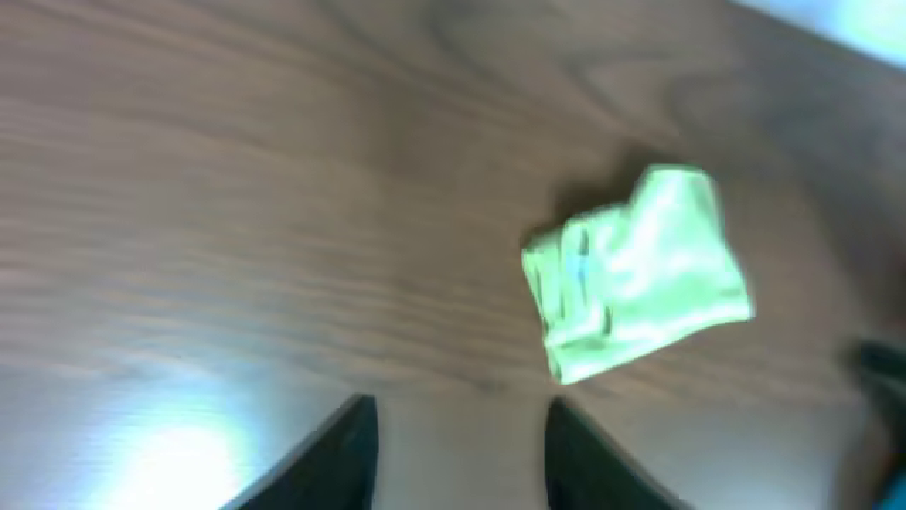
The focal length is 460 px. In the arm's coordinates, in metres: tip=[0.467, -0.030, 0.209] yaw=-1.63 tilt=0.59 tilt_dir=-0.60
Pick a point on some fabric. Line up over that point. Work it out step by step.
Fabric: pixel (637, 282)
Where the gripper would land: (346, 318)
Offset right in the image: about 0.190 m
Offset up in the image: about 0.024 m
Image right, in the arm's axes = (cos(yaw), sin(yaw)) = (cos(-1.63), sin(-1.63)) = (-0.059, -0.998)
Image up, in the arm's axes = (-sin(yaw), cos(yaw)) = (0.998, -0.059)
Move = offset right * image right + offset up * image up = 0.190 * (-0.059, -0.998) + 0.024 * (0.998, -0.059) = (0.013, -0.191) m
Target = tip + move = (0.467, -0.030) + (0.013, -0.191) = (0.480, -0.221) m
Length of the move = sqrt(0.013^2 + (-0.191)^2) = 0.191 m
Lined up before the move (within 0.02 m)? 0.191 >= 0.02, so no
